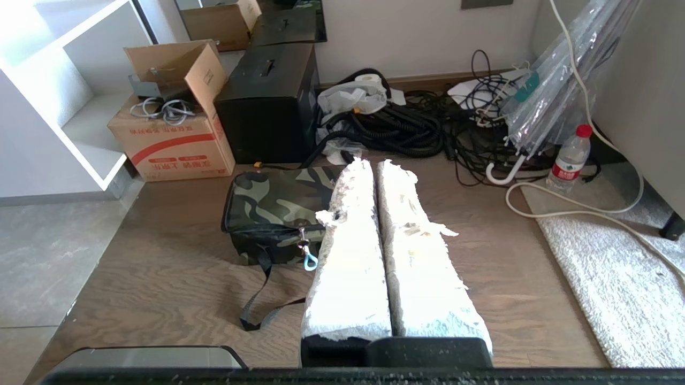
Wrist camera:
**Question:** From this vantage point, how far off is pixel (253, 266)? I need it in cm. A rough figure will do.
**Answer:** I'd estimate 90 cm.

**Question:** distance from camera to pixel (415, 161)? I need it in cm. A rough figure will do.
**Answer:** 112 cm from the camera.

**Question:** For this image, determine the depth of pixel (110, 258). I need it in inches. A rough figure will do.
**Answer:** About 38 in from the camera.

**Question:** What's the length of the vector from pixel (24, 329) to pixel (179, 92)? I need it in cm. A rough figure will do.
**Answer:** Around 73 cm, point to point.

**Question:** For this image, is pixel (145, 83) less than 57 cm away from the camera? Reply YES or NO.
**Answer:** NO

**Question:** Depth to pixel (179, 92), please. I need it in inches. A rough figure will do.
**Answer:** Looks like 41 in.

